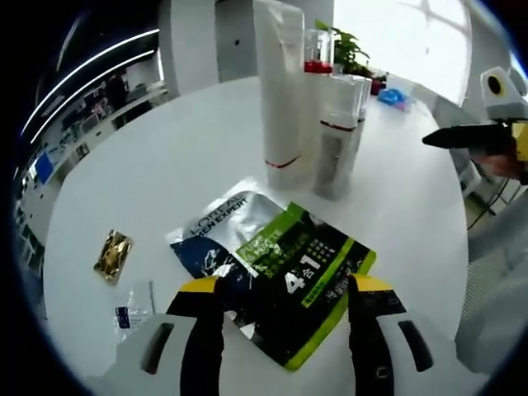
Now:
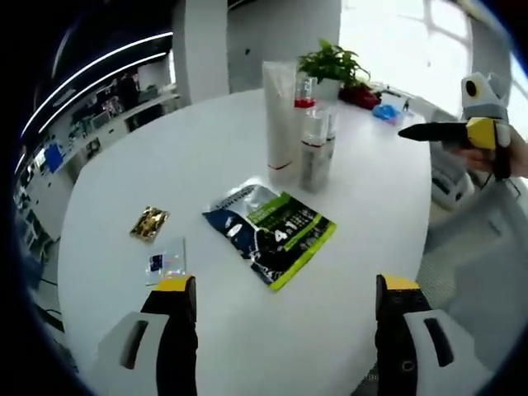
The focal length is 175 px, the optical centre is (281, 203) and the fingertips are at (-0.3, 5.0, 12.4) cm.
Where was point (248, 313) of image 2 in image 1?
out of view
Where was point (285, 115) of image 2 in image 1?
[292, 80]
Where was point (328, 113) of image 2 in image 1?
[359, 81]
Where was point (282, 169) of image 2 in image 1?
[287, 167]
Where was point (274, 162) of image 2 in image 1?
[275, 156]
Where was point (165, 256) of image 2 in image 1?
[131, 310]
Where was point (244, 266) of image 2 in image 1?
[241, 337]
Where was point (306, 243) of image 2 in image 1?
[336, 291]
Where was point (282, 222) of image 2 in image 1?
[295, 257]
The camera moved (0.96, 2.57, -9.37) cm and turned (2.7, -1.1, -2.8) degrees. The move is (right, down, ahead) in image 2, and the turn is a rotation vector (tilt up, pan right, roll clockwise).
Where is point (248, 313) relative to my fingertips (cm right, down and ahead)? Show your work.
Same point in image 1: out of view, so can't triangulate
Estimated depth ≈ 14.8 cm
Right of the camera ≈ -3.3 cm
Down from the camera ≈ 11.1 cm
From the fingertips = (right, down, depth) - fingertips = (-3.3, 11.1, 14.8) - (-0.3, 5.0, 12.4) = (-3.0, 6.1, 2.4) cm
Between the fingers? no
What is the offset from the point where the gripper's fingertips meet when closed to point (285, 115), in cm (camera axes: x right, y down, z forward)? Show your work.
Same point in image 1: (292, 80)
Lens distortion: too large to triangulate
Estimated depth ≈ 20.8 cm
Right of the camera ≈ 0.6 cm
Down from the camera ≈ -11.5 cm
From the fingertips = (right, down, depth) - fingertips = (0.6, -11.5, 20.8) - (-0.3, 5.0, 12.4) = (0.9, -16.5, 8.4) cm
Between the fingers? no
